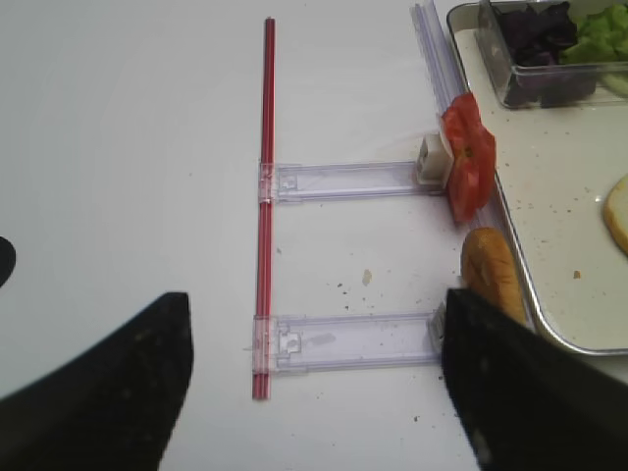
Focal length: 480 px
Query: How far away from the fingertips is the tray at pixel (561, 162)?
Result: 36.2 centimetres
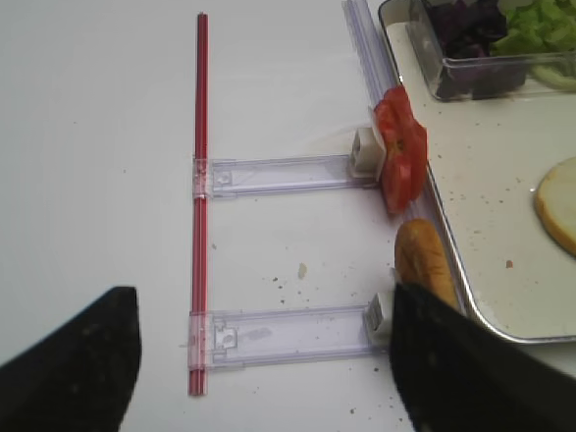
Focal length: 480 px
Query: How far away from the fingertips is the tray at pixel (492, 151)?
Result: 36.0 centimetres
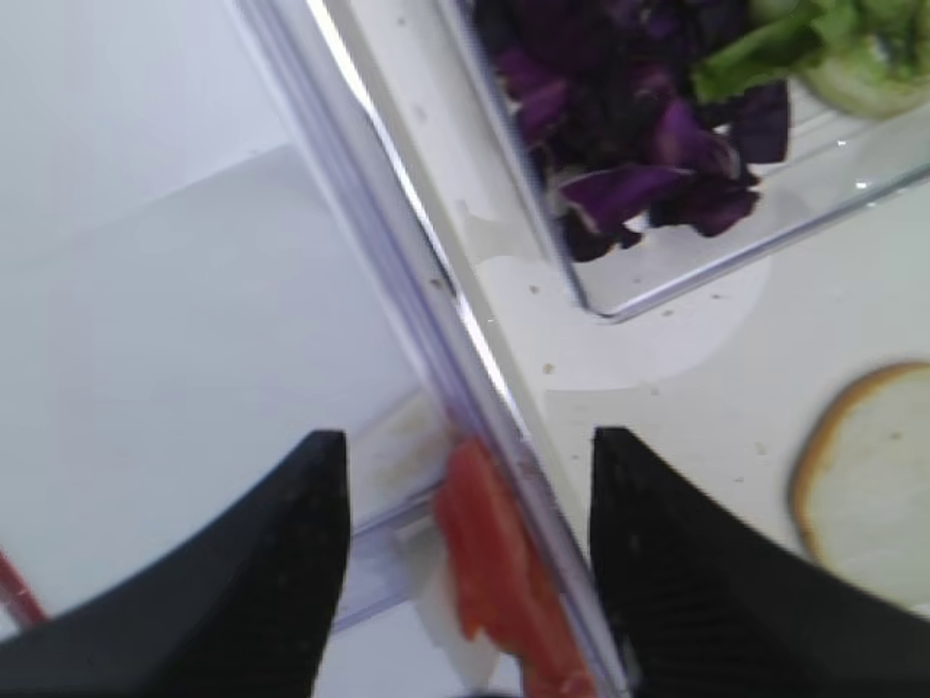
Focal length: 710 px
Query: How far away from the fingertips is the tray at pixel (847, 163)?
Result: 19.3 centimetres
